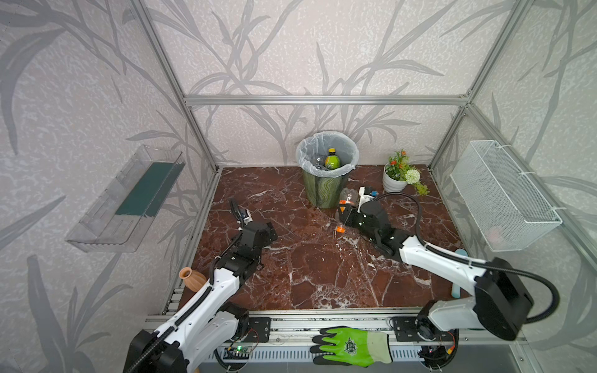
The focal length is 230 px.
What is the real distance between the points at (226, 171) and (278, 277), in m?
0.645
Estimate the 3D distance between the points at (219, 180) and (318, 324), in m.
0.820
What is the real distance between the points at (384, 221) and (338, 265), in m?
0.354
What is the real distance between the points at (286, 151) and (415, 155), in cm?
68.8
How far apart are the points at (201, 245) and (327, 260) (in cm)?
52.2
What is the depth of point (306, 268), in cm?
88.8
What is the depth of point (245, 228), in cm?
62.2
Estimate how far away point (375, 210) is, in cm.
62.7
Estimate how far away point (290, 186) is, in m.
1.153
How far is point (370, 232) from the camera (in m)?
0.670
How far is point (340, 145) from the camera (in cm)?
97.9
